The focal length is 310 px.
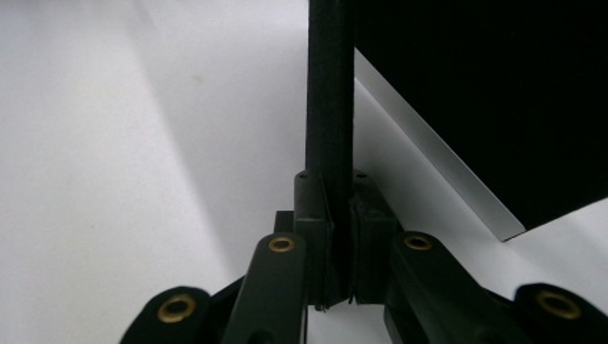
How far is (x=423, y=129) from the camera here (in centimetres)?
14.1

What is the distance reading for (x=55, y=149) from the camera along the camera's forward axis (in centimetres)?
16.7

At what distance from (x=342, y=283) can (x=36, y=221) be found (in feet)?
0.506

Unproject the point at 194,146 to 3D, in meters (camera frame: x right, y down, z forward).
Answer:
(-0.057, -0.013, 0.162)

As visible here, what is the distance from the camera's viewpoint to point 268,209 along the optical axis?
0.145 m

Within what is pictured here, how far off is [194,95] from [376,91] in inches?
4.01

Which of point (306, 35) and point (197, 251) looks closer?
point (197, 251)

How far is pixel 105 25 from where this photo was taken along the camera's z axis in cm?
21.2

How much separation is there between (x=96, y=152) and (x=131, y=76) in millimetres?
53

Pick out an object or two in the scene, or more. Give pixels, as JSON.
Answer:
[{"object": "panel", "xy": [488, 92]}]

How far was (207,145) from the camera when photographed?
0.163 m

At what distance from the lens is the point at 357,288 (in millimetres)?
78

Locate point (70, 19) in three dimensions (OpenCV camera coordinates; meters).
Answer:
(-0.164, -0.107, 0.218)

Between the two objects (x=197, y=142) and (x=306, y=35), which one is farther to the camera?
(x=306, y=35)

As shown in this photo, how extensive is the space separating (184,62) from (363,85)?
110 mm

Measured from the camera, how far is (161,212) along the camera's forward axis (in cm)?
14.7

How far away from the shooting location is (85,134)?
17.1 centimetres
